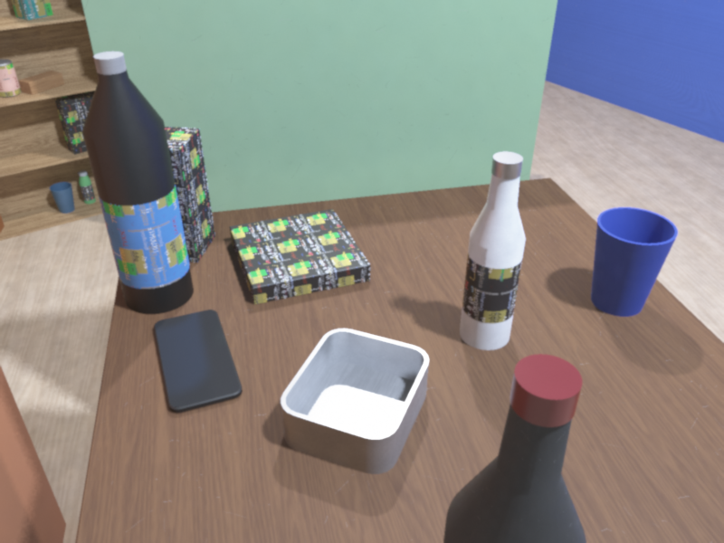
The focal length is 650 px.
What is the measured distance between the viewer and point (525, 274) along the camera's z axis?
899mm

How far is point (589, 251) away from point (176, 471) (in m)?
0.644

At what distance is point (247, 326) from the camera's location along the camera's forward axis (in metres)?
0.805

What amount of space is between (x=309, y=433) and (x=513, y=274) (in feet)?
0.918

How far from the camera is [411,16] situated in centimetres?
104.3

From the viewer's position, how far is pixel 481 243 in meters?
0.698

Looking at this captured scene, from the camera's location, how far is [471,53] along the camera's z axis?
1.098 m

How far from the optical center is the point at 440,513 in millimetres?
583

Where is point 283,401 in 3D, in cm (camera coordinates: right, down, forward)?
(-7.6, 12.6, 63.1)

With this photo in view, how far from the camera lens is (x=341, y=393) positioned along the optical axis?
27.72 inches

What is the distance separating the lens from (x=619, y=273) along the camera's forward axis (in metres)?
0.782

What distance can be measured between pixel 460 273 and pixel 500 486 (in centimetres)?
58.9

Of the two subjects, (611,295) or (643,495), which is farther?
(611,295)

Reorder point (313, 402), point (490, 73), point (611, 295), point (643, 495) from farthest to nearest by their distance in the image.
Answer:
point (490, 73) > point (611, 295) > point (313, 402) > point (643, 495)

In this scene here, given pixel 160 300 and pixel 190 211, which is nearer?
pixel 160 300

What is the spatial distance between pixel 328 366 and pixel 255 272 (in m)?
0.190

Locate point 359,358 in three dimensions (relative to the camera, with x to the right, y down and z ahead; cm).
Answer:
(-0.3, 9.8, 73.5)

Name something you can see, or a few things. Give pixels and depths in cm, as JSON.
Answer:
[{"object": "bottle", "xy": [494, 260], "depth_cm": 69.8}, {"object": "phone", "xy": [195, 361], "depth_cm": 73.9}, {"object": "box", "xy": [298, 255], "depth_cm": 88.9}, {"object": "cup", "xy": [628, 261], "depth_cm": 76.5}]
